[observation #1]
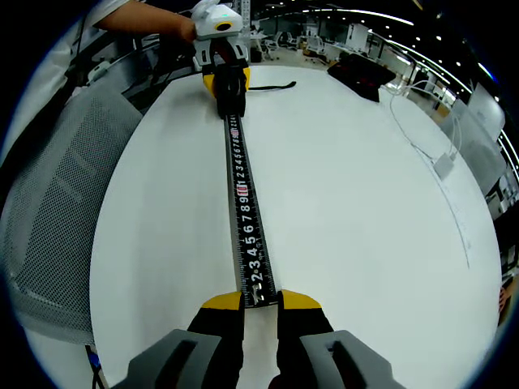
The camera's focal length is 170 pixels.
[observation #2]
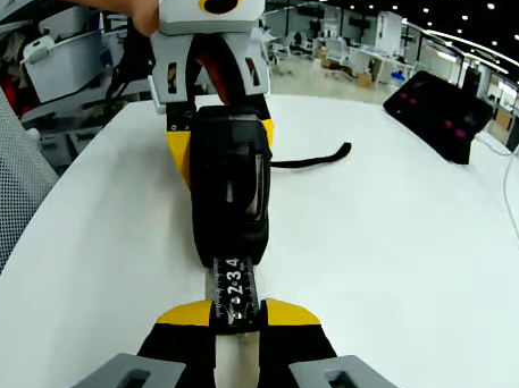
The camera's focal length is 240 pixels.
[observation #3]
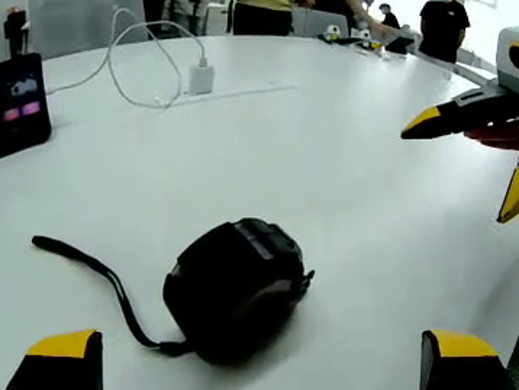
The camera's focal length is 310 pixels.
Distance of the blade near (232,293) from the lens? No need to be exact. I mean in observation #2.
About 121 mm from the camera.
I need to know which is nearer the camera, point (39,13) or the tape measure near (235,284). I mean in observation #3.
I'd say the tape measure near (235,284).
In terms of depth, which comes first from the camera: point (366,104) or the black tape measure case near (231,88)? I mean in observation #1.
Should be the black tape measure case near (231,88).
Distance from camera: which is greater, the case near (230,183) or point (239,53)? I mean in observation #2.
Point (239,53) is the farther one.
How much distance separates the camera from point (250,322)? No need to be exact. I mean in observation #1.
It's roughly 114 mm from the lens.
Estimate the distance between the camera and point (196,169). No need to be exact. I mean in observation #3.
Roughly 359 mm.
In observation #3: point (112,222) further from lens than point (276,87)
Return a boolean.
False
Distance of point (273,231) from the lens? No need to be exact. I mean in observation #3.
Depth: 179 mm.
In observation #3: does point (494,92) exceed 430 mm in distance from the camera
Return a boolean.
False
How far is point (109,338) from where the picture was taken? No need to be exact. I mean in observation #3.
Its depth is about 184 mm.
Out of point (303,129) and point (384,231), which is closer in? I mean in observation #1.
That would be point (384,231).
